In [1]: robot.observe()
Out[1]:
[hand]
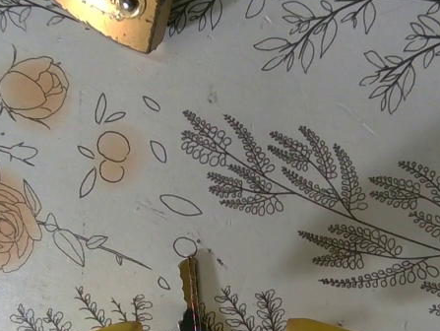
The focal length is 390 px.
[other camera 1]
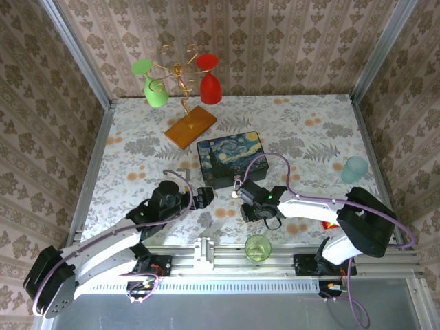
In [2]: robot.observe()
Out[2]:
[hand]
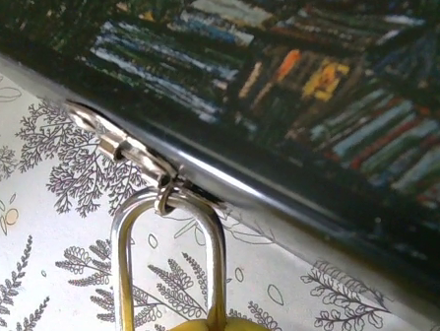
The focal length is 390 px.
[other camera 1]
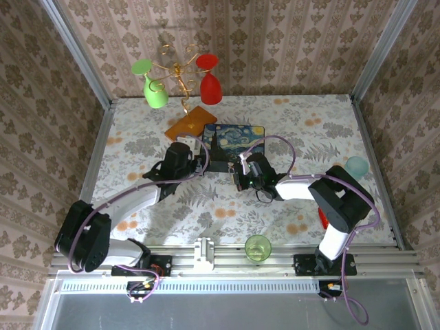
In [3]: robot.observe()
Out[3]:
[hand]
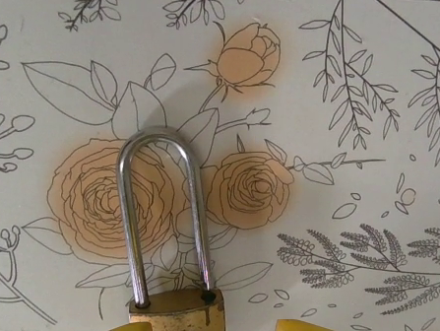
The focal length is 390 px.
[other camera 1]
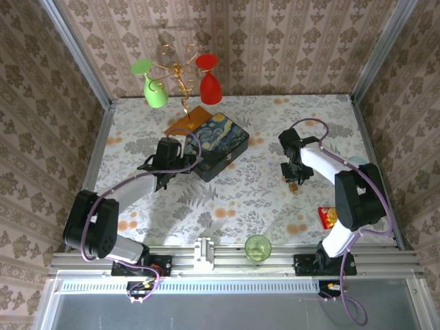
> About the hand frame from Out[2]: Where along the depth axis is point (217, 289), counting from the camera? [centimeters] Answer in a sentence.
The depth of point (217, 289) is 8.4 centimeters.
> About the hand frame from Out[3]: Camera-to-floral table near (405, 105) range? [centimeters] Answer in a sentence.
From where the picture was taken, the floral table near (405, 105) is about 12.4 centimeters away.
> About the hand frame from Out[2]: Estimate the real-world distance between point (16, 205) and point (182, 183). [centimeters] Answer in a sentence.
Measured point to point, point (16, 205) and point (182, 183) are 12.2 centimeters apart.
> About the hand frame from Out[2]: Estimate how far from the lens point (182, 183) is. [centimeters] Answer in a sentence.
The z-distance from the camera to point (182, 183) is 7.6 centimeters.
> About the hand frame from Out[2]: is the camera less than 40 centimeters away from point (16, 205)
Yes
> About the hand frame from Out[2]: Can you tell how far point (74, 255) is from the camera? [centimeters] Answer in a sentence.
The distance between the lens and point (74, 255) is 14.6 centimeters.
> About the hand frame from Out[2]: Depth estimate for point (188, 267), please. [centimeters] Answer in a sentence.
In camera coordinates, point (188, 267) has a depth of 12.9 centimeters.
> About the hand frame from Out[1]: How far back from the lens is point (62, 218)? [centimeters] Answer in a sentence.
Point (62, 218) lies at roughly 10.2 centimeters from the camera.
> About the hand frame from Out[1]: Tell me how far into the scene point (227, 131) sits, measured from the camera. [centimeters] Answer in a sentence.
The camera's distance to point (227, 131) comes out to 9.8 centimeters.
